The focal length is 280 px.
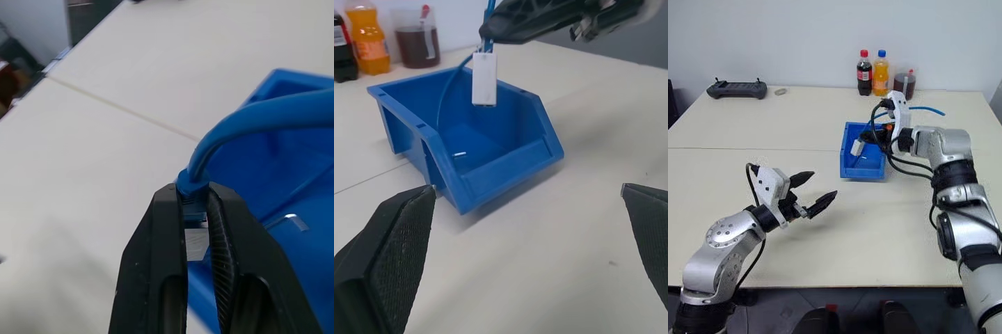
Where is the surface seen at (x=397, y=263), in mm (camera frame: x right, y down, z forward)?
(-26, 24, 69)

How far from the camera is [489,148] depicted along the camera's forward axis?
32.5cm

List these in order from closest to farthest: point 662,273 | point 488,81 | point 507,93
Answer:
point 662,273 → point 488,81 → point 507,93

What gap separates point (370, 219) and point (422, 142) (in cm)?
15.8

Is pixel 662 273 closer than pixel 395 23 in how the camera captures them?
Yes

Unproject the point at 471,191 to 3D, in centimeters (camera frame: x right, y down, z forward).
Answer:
(-2.3, 1.9, 21.8)

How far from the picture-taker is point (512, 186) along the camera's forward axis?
0.781 ft

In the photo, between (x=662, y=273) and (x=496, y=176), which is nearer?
(x=662, y=273)

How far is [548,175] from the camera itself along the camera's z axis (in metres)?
0.29

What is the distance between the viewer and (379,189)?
0.28 metres

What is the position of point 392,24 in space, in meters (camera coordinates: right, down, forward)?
(-0.236, -0.311, 0.601)

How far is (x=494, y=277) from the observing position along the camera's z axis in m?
0.19

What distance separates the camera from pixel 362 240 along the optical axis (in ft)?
0.21

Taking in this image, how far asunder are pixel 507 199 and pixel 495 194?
0.04 metres

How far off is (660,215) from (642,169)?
0.24 meters

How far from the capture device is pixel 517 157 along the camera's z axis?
24.5 cm

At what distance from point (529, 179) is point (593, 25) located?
0.15 metres

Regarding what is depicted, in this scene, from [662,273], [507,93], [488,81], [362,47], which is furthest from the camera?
[362,47]

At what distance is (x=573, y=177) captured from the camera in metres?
0.28

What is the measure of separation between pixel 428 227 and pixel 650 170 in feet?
0.90

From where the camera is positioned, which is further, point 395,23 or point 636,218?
point 395,23

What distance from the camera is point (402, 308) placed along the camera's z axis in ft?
0.23

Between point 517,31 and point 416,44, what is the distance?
1.594 ft
